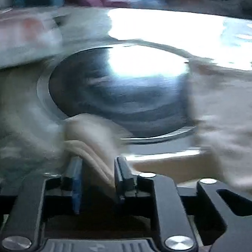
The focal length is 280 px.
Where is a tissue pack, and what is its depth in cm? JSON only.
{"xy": [17, 41], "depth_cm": 37.6}
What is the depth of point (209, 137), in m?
0.27
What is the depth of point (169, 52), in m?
0.47
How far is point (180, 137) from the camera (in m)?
0.29
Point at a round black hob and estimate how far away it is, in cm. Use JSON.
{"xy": [116, 90], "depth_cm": 36.2}
